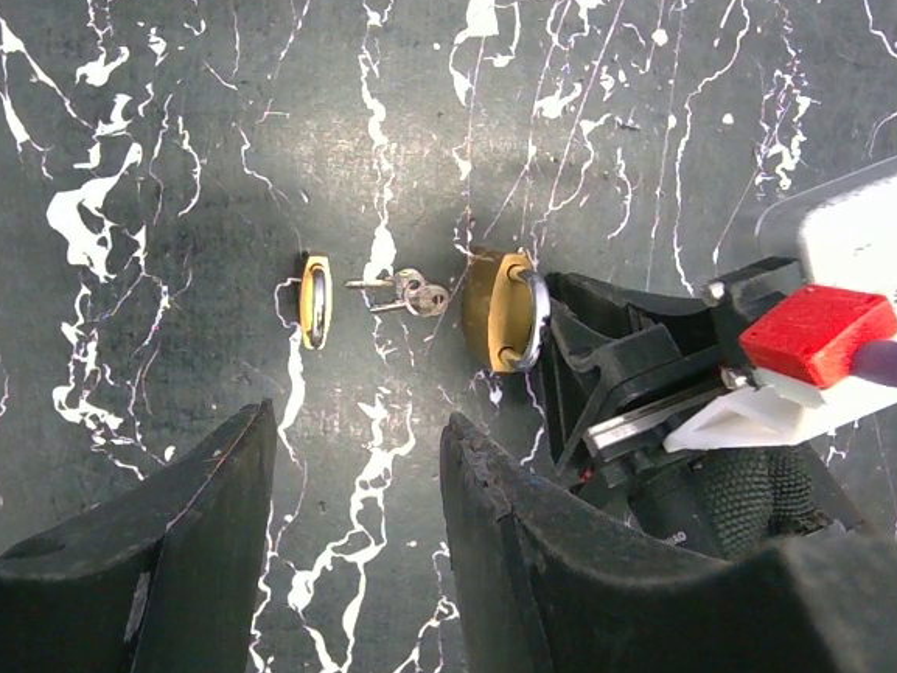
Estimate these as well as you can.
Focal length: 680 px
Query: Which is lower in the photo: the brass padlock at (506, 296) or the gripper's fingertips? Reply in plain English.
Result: In the photo, the gripper's fingertips appear lower than the brass padlock at (506, 296).
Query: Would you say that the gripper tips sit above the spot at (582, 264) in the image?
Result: No.
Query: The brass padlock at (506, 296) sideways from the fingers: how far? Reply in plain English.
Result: I need to move sideways to line up with the brass padlock at (506, 296), and the move is 5.8 cm to the right.
